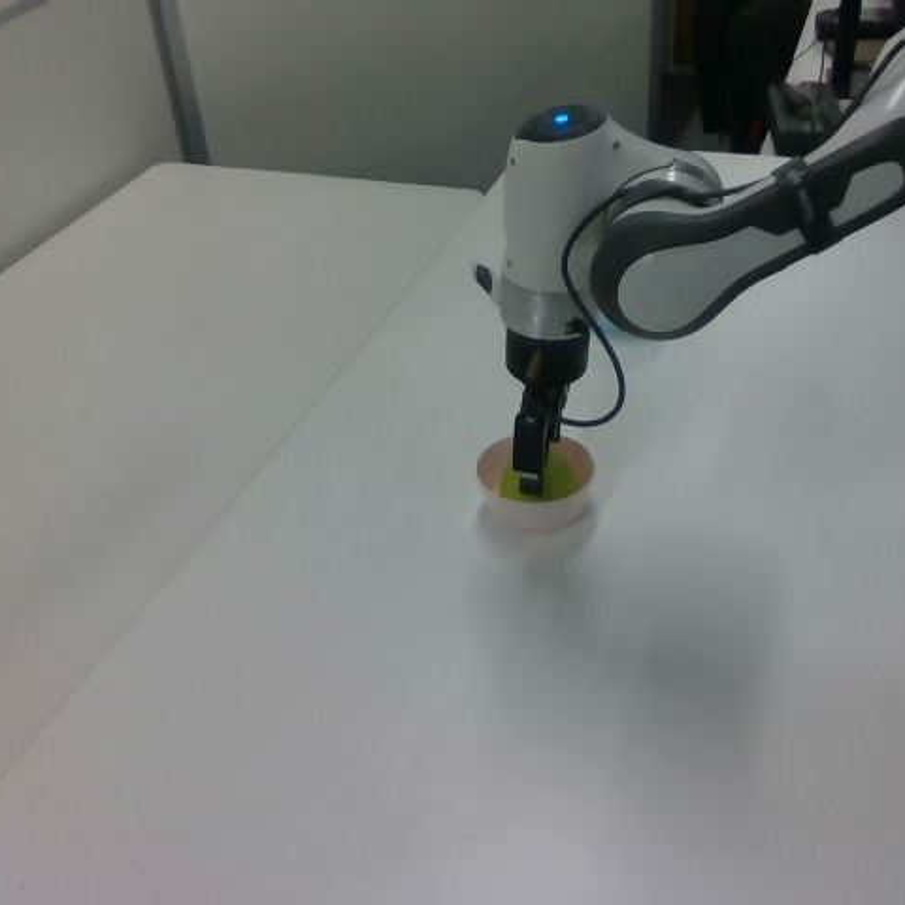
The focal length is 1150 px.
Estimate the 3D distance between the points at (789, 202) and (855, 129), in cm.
6.5
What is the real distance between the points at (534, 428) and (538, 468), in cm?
4.2
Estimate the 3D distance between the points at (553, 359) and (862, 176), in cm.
30.1
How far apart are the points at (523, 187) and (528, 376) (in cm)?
17.8
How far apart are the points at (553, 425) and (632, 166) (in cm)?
24.9
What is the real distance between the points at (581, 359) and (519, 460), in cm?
10.7
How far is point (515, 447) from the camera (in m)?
1.01
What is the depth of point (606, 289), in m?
0.84
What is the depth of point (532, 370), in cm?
99.5
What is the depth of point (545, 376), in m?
0.99
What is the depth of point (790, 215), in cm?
79.4
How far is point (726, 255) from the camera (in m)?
0.81
